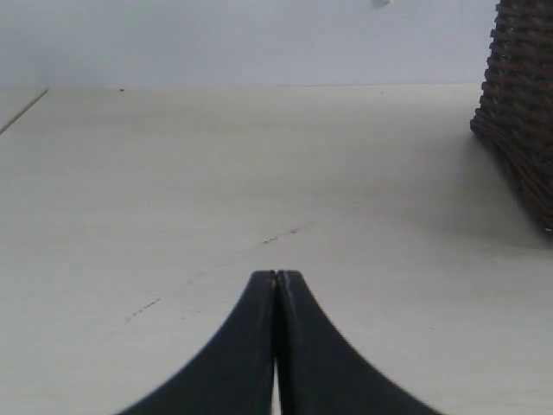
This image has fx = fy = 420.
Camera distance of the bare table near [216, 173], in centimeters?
I'd estimate 48.3 centimeters.
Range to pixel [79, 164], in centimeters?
Depth: 50.0 centimeters.
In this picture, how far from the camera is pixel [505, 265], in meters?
Around 0.362 meters.
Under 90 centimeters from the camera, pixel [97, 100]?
yes
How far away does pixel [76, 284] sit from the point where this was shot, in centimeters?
Around 35.2 centimeters.
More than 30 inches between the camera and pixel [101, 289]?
no
